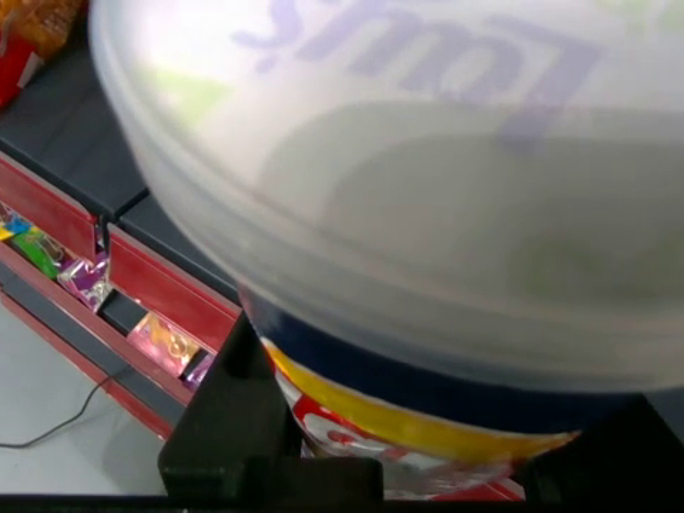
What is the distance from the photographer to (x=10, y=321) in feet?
4.08

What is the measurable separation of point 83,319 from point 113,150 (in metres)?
0.52

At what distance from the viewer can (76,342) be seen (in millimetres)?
1130

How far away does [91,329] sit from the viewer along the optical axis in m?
0.78

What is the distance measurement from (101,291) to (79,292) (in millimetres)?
39

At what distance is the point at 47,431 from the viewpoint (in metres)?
1.11

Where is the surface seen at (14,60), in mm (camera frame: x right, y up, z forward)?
(-268, 161, 397)

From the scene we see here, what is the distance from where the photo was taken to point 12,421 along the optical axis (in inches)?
44.45

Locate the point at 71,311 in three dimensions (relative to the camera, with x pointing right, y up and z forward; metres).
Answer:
(-0.440, -0.090, 0.788)

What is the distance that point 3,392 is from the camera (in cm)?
116.0

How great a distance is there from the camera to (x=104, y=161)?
355 millimetres

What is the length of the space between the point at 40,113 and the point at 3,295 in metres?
1.05

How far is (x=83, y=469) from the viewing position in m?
1.08

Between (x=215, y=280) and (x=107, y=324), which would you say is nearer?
(x=215, y=280)

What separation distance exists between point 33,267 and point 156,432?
47.9 cm

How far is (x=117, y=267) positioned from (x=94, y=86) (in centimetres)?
18.9

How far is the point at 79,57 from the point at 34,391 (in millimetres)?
1010

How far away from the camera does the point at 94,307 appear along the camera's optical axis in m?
0.75

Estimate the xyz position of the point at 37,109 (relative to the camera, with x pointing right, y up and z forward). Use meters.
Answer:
(-0.246, 0.120, 0.392)

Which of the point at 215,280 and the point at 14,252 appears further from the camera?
the point at 14,252
